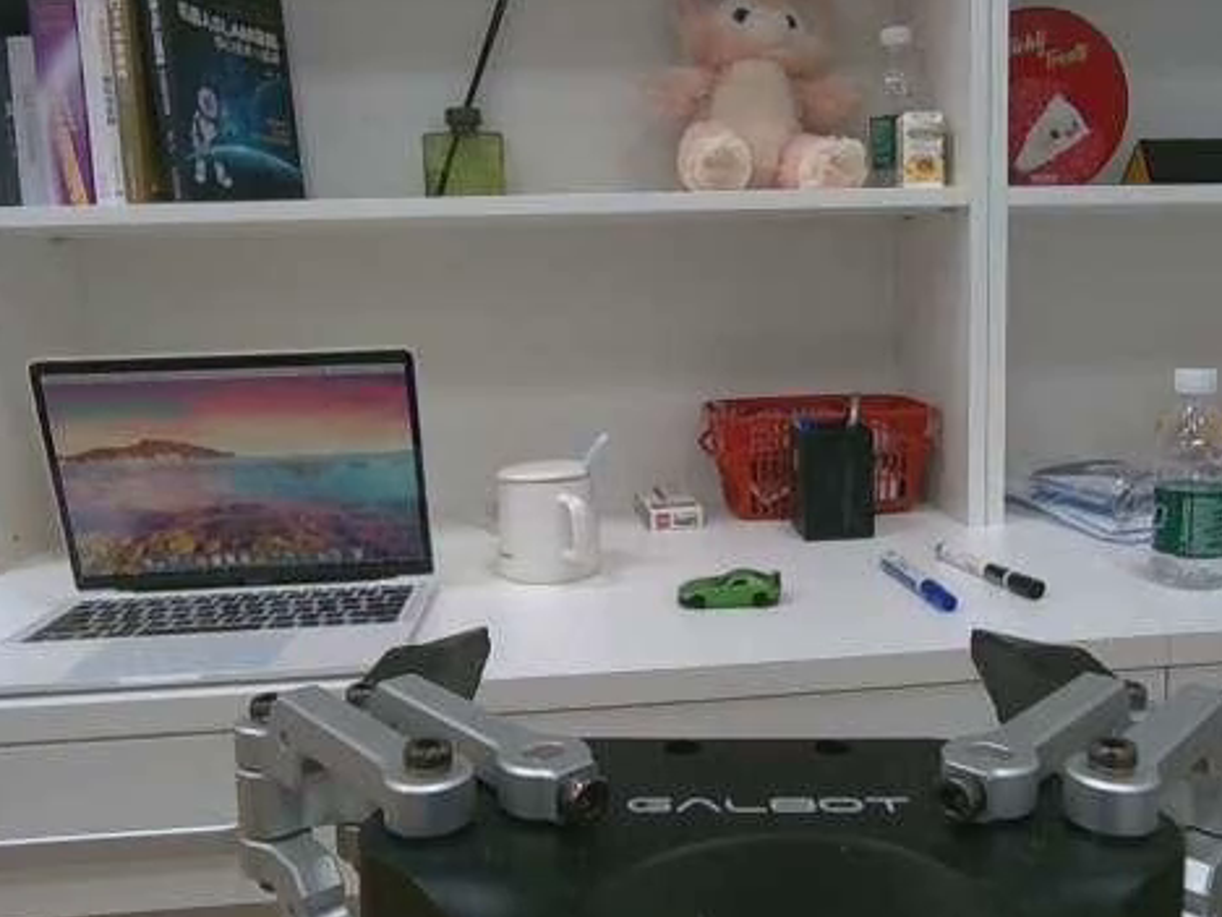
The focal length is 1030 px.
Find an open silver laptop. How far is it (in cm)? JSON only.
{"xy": [233, 471], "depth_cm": 84.0}
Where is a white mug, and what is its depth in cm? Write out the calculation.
Location: (544, 521)
Endpoints: (552, 461), (552, 583)
Size in the image = 583 - 461 = 122 px
True size ≈ 10.7 cm
Depth = focal length * true size / size in the image = 1030 * 10.7 / 122 = 90.3 cm
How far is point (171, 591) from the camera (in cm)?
85.5
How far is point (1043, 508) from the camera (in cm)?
107.8
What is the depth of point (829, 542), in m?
1.015
